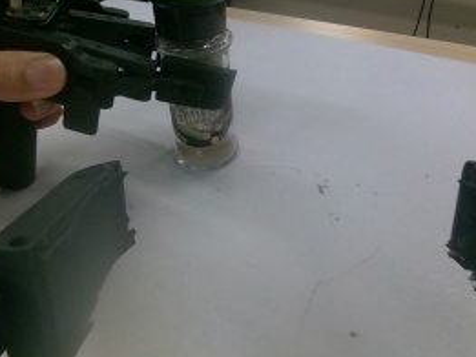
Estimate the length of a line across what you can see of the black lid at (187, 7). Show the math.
True span ≈ 3.5 cm
Opposite edges: (154, 7), (225, 7)
Span in pixels = 225 - 154 = 71 px
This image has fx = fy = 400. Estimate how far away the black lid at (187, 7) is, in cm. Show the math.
Depth = focal length × true span / span in pixels = 400 × 3.5 / 71 = 19.7 cm
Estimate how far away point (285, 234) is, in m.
0.20
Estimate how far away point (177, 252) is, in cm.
19.4
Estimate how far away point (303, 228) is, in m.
0.20
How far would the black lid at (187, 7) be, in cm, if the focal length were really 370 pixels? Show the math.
Depth = focal length × true span / span in pixels = 370 × 3.5 / 71 = 18.2 cm
